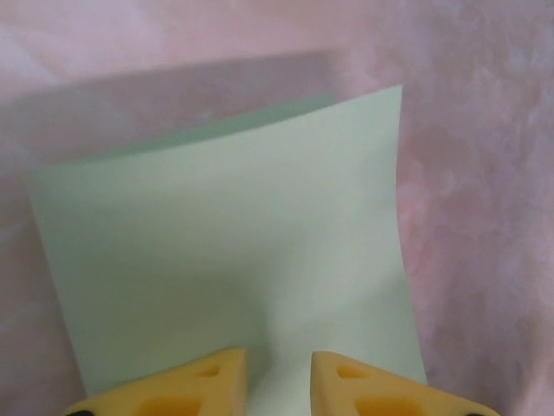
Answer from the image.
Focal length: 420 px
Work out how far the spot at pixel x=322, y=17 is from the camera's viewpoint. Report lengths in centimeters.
12.9 centimeters.
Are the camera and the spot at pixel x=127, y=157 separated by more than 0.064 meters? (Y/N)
Y.
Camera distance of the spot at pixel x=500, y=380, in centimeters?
17.7 centimeters.
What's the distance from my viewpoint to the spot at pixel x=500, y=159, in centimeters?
19.1 centimeters.
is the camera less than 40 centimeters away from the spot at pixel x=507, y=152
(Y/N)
Y.
